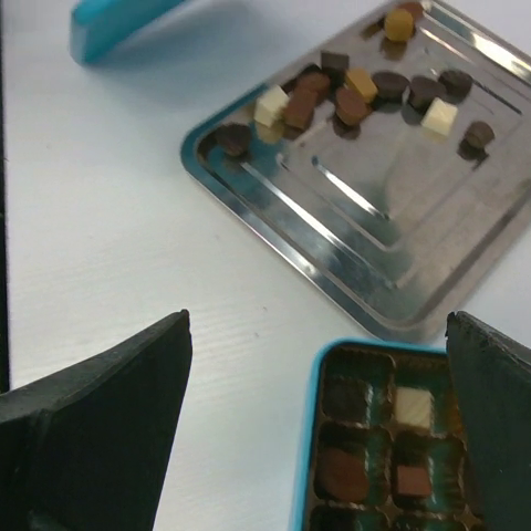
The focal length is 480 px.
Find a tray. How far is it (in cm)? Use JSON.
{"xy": [388, 216], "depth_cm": 39.6}
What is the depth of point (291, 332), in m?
0.343
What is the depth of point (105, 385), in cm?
8.9
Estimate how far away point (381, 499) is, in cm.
26.5
